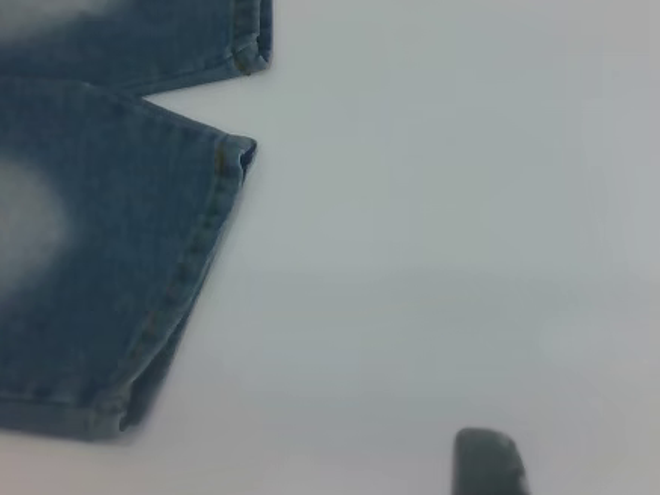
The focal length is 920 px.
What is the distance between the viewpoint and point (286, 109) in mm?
560

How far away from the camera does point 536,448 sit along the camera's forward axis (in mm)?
442

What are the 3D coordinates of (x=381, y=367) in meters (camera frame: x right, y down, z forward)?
(0.026, 0.061, 0.468)

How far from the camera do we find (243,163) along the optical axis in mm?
541

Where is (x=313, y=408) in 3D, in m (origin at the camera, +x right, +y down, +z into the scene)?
(-0.008, 0.080, 0.459)

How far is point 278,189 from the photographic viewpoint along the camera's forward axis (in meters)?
0.530

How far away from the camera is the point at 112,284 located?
0.499 meters

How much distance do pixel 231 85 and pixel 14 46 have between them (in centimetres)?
14.8

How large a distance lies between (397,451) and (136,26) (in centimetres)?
33.2

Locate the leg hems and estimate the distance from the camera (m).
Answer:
(201, 261), 0.506 m

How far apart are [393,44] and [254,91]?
9.3 cm

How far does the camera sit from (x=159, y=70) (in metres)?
0.585

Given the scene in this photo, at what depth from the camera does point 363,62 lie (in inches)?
22.64

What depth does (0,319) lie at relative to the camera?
1.605 feet

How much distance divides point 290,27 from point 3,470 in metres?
0.317
